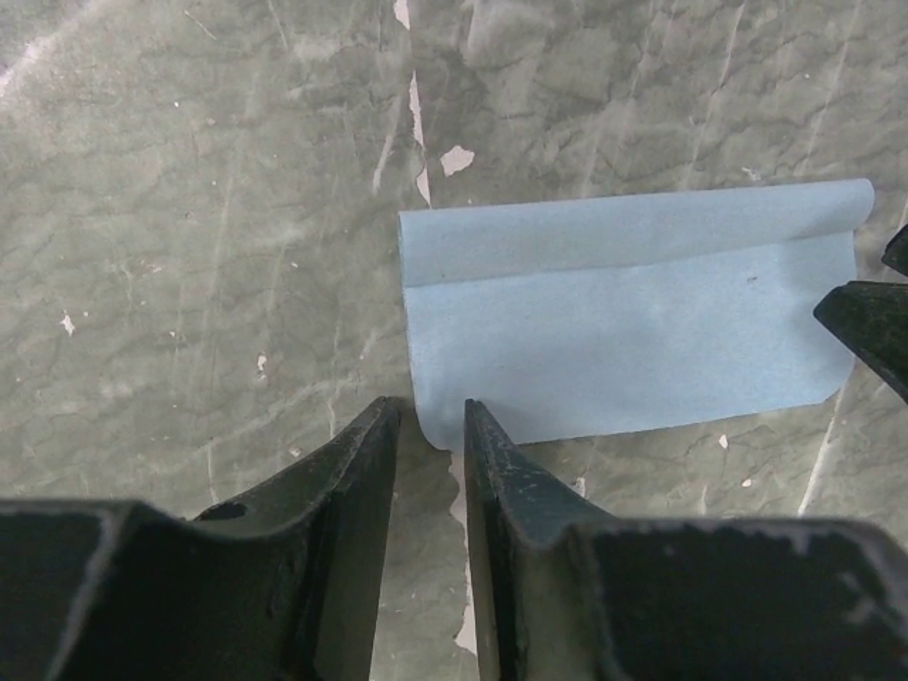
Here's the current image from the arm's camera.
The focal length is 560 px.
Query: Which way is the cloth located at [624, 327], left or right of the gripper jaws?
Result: right
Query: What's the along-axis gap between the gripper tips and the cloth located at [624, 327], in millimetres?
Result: approximately 25 mm
